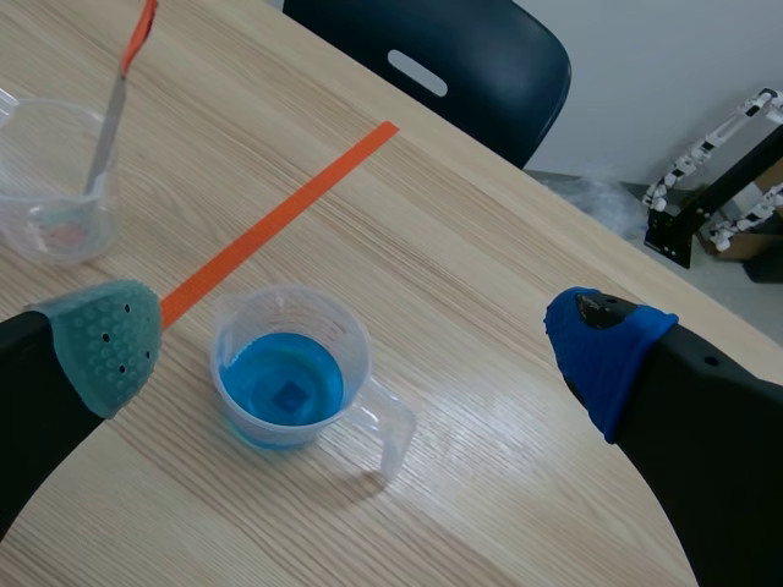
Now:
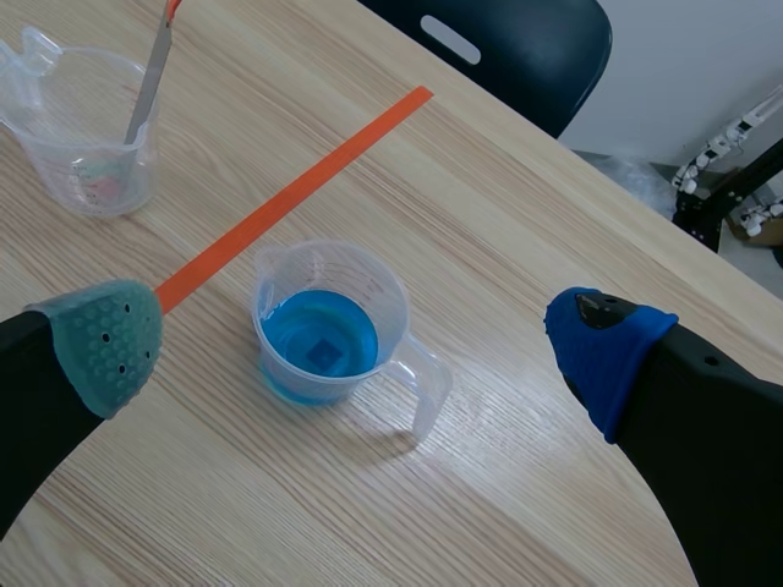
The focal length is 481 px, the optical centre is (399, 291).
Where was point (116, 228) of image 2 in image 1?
[78, 275]
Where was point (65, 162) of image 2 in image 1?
[22, 213]
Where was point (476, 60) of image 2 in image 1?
[443, 93]
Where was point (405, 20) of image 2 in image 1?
[372, 55]
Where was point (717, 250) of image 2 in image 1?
[689, 265]
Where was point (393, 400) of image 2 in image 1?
[361, 440]
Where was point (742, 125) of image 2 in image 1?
[705, 145]
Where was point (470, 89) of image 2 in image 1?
[435, 123]
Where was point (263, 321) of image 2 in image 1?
[224, 369]
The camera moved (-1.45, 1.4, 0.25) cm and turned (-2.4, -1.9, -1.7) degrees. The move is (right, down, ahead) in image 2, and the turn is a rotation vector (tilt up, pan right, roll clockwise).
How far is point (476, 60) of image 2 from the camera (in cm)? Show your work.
In image 1: (443, 93)
Lens distortion: small
Without the rotation = (443, 93) rotated by (2.4, 1.9, 1.7) degrees = (466, 70)
Disparity in x = 466 − 476 = -10 px
Pixels from centre = 466 − 399 = 67 px
Depth = (focal length × move right − pixels from centre × move ahead) / disparity = (481 × (-1.45) − 67 × 0.25) / (-10) = (-697.45 − 16.75) / (-10) = -714.2 / (-10) = 71.4 cm
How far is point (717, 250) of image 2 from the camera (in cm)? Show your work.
In image 1: (689, 265)
Lens distortion: small
Without the rotation = (689, 265) rotated by (2.4, 1.9, 1.7) degrees = (713, 253)
Disparity in x = 713 − 717 = -4 px, too small to triangulate
Estimated depth ≈ 172.2 cm
